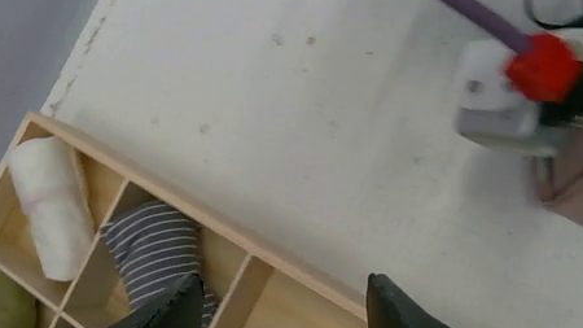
(1) Estimate how much forward motion is left before the fingertips draw even with the cloth seen at (x=44, y=167). Reply in plain English.
Solution: Ignoring sideways offset, the cloth seen at (x=44, y=167) is ahead of the fingertips along the gripper's axis by 187 mm.
(2) distance left right from fingers to the cloth seen at (x=44, y=167)? Reply in plain English.
Solution: With respect to the gripper tips, the lateral displacement of the cloth seen at (x=44, y=167) is 191 mm to the left.
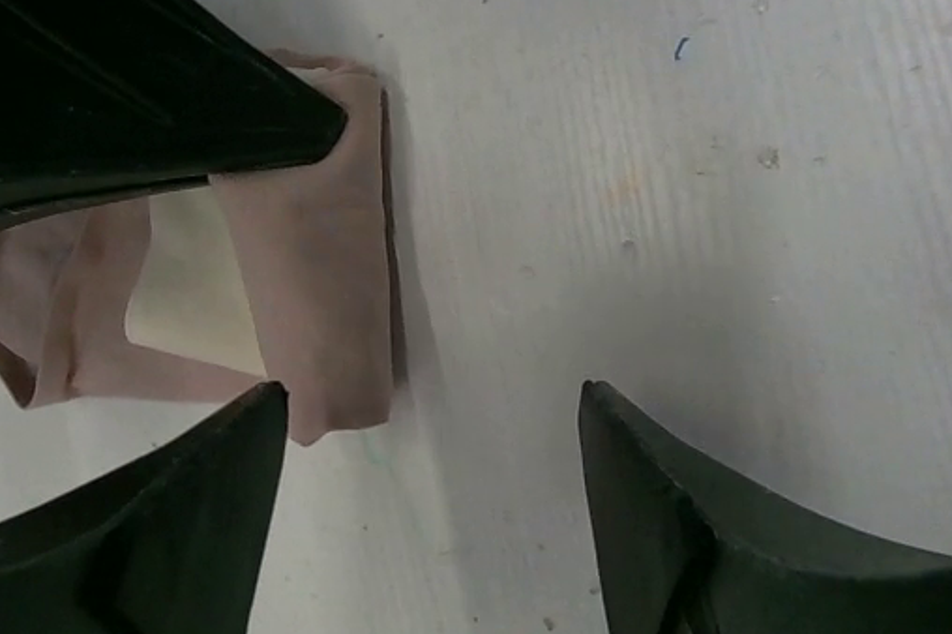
(3) Estimate how much forward motion is left before the fingertips draw even with the cloth seen at (x=62, y=286). Reply in plain English.
Solution: Ignoring sideways offset, the cloth seen at (x=62, y=286) is ahead of the fingertips along the gripper's axis by 60 mm.
(4) distance left right from fingers to the cloth seen at (x=62, y=286)? Reply in plain English.
Solution: With respect to the gripper tips, the lateral displacement of the cloth seen at (x=62, y=286) is 114 mm to the left.
